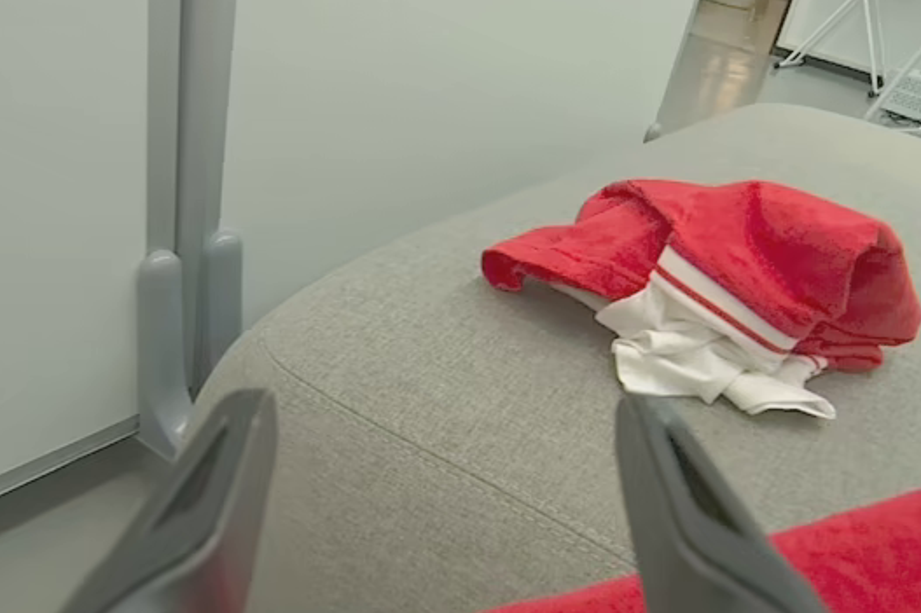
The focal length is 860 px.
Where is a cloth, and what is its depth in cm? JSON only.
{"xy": [748, 275], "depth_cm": 38.6}
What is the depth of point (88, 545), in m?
0.722
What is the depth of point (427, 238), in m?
0.552
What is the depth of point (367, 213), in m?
0.915
